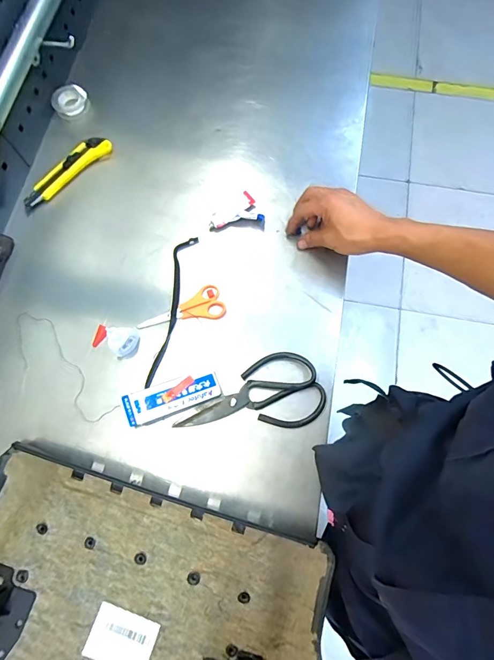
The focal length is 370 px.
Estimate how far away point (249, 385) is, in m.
0.494
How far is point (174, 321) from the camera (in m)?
0.519
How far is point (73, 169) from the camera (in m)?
0.578
